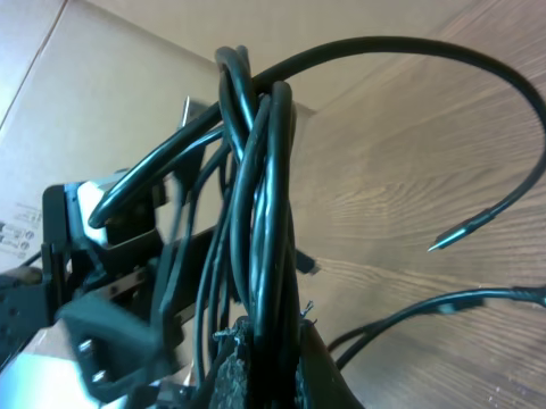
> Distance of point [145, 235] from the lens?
0.270 m, roughly.
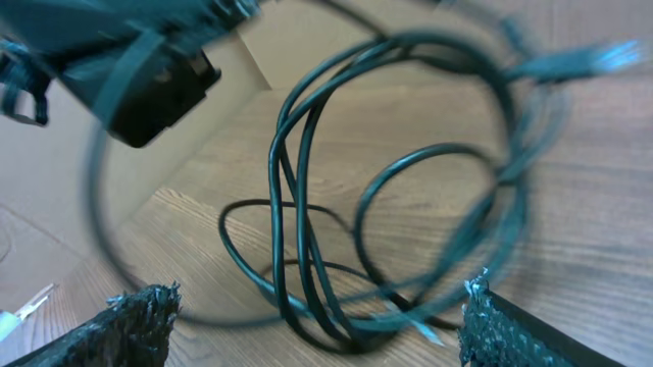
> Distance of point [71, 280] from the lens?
0.689 m, roughly.
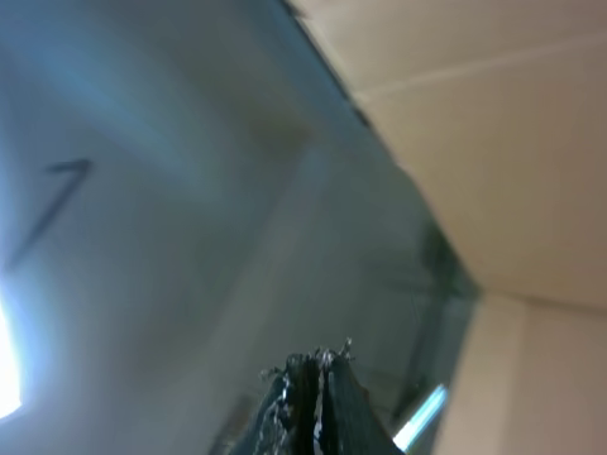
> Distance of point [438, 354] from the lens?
3.482 m, roughly.
